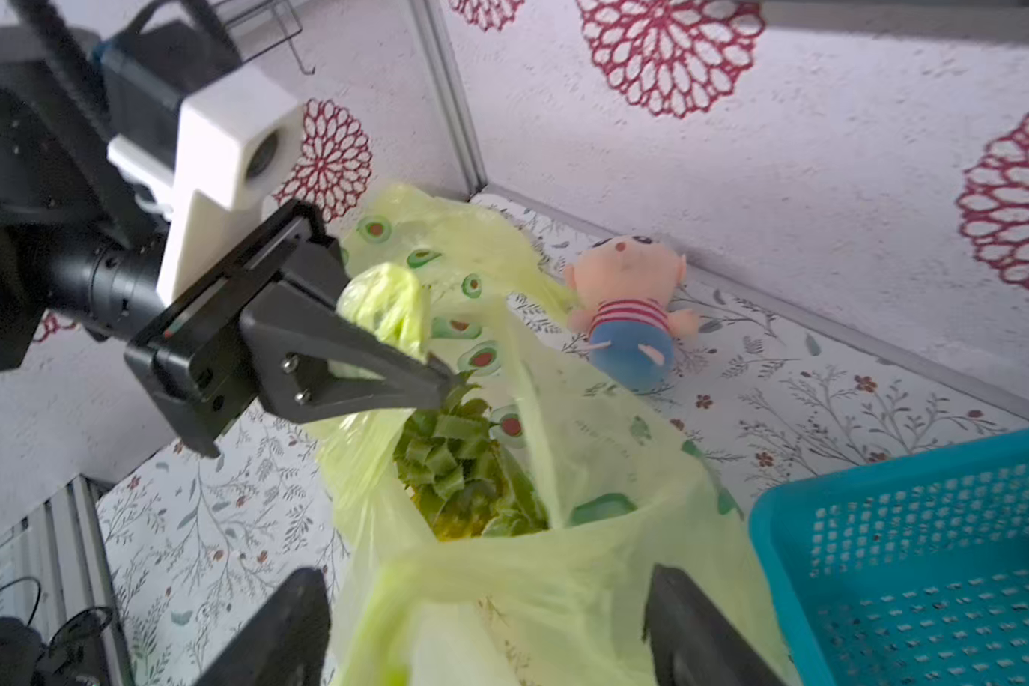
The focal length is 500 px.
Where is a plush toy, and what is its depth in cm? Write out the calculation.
Location: (626, 276)
Edge pixels: (615, 238), (650, 388)
Size in the image = sqrt((650 - 615)^2 + (388 - 238)^2) = 154 px
Actual size ≈ 15.8 cm
Distance from the camera = focal length * actual size / size in the image = 500 * 15.8 / 154 = 51.3 cm
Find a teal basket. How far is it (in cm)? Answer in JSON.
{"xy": [951, 669], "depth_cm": 34.2}
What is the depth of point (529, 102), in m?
0.724
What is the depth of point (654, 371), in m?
0.517
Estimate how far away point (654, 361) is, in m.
0.497
